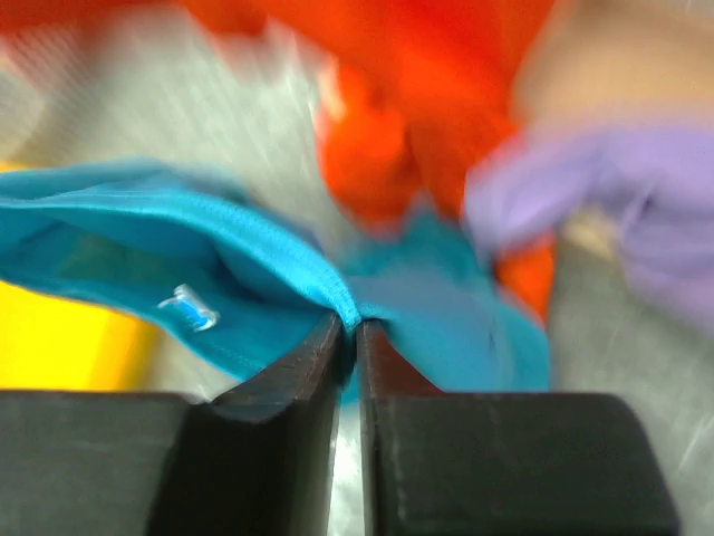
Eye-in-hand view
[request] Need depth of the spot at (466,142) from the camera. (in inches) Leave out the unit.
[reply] 13
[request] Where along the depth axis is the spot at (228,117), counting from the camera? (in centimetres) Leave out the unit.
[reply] 48
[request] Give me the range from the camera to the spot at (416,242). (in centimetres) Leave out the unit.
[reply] 39
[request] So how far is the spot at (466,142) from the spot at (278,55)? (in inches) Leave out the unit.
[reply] 11
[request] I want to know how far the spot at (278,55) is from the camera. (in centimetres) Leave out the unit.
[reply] 48
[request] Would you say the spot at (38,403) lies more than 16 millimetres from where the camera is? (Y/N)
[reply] Y.
